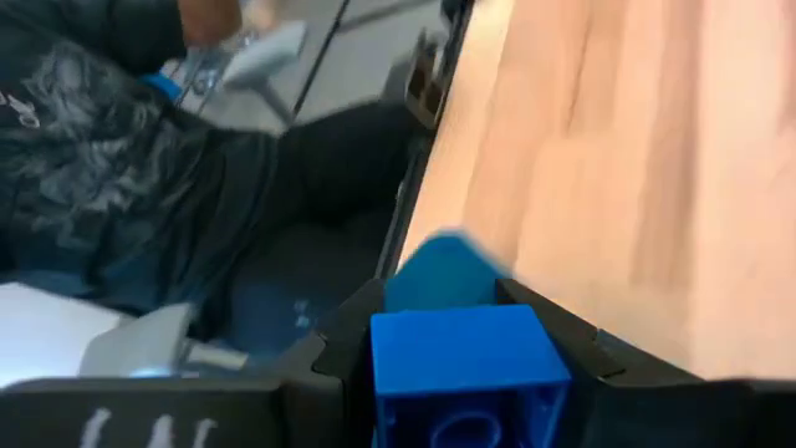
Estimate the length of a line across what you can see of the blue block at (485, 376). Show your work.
Physical span ≈ 3.2 cm
Endpoints: (373, 379), (570, 375)
Span in pixels = √((570 − 373)² + (379 − 375)²) = 197 px
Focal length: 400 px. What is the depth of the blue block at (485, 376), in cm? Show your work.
Depth = focal length × physical span ÷ span in pixels = 400 × 3.2 ÷ 197 = 6.5 cm
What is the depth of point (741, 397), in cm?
3.6
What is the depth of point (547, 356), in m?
0.069
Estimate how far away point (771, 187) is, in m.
0.196
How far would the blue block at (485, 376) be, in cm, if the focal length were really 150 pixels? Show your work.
Depth = focal length × physical span ÷ span in pixels = 150 × 3.2 ÷ 197 = 2.4 cm
